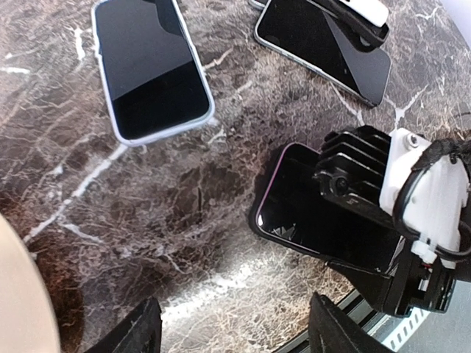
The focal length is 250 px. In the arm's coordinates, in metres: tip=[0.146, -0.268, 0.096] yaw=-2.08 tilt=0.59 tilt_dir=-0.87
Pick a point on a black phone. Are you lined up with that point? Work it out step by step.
Black phone: at (290, 213)
Going straight down, the gripper lands at: (207, 266)
Offset right in the picture: about 0.059 m
Offset up in the picture: about 0.038 m
Picture right, in the arm's axes = (cos(yaw), sin(yaw)) = (cos(-2.08), sin(-2.08)) = (-0.487, -0.873)
Picture up, in the arm's axes = (-sin(yaw), cos(yaw)) = (0.873, -0.487)
Move = offset right * picture right + offset up * picture up = 0.059 * (-0.487, -0.873) + 0.038 * (0.873, -0.487) = (0.004, -0.070) m
Target = tip + move = (0.146, -0.268) + (0.004, -0.070) = (0.150, -0.338) m
Distance to move = sqrt(0.004^2 + (-0.070)^2) = 0.070 m
Lined up (within 0.02 m)? 0.070 >= 0.02, so no
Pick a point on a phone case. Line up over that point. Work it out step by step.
Phone case: at (200, 121)
Going straight down, the gripper lands at: (207, 266)
Offset right in the picture: about -0.007 m
Offset up in the picture: about 0.104 m
Picture right, in the arm's axes = (cos(yaw), sin(yaw)) = (cos(-2.08), sin(-2.08)) = (-0.487, -0.873)
Picture up, in the arm's axes = (-sin(yaw), cos(yaw)) = (0.873, -0.487)
Move = offset right * picture right + offset up * picture up = -0.007 * (-0.487, -0.873) + 0.104 * (0.873, -0.487) = (0.094, -0.045) m
Target = tip + move = (0.146, -0.268) + (0.094, -0.045) = (0.240, -0.313) m
Distance to move = sqrt(0.094^2 + (-0.045)^2) = 0.104 m
Lined up already (within 0.02 m)? 0.104 >= 0.02, so no
